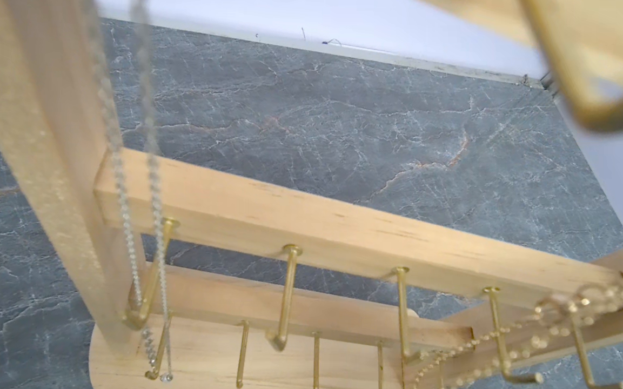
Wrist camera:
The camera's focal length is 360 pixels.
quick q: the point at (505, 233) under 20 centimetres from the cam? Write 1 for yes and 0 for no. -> 0
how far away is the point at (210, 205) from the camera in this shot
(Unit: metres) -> 0.106 metres
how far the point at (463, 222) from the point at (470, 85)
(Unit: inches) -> 9.4 inches
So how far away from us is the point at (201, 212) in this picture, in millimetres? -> 104 millimetres
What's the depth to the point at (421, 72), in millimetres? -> 525 millimetres
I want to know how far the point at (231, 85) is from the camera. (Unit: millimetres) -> 396 millimetres
